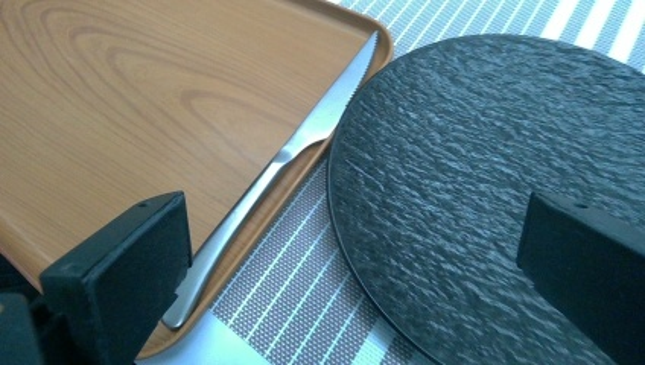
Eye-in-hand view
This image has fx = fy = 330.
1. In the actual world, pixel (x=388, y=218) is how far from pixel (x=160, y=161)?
6.0 inches
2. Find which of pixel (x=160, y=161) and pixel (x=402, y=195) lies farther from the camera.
pixel (x=160, y=161)
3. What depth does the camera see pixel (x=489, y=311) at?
6.0 inches
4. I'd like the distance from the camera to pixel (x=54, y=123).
9.4 inches
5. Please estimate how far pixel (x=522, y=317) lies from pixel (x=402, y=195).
3.1 inches
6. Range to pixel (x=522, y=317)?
6.0 inches
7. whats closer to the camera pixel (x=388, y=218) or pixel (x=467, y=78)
pixel (x=388, y=218)
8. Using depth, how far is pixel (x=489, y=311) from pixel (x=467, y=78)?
5.5 inches
